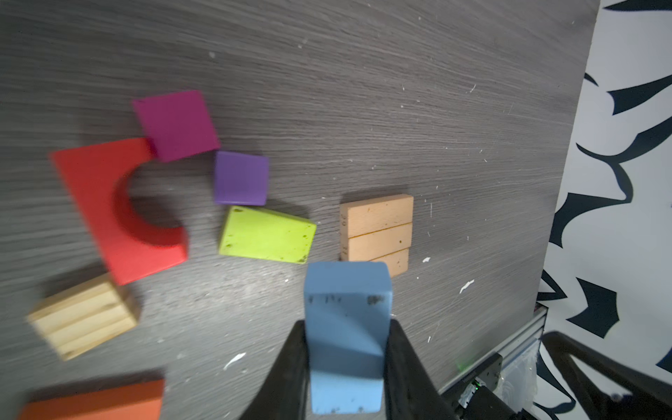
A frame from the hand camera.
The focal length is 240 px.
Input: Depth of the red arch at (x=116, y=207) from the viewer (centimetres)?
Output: About 10.8 cm.
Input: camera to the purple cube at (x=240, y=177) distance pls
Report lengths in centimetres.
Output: About 14.2 cm.
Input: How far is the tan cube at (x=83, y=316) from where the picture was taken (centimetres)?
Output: About 11.8 cm.
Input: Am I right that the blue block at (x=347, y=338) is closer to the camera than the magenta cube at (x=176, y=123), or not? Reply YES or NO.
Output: YES.
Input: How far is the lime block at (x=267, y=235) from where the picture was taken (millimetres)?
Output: About 158 mm.
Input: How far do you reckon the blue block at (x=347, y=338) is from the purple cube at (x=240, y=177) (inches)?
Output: About 4.2 in.
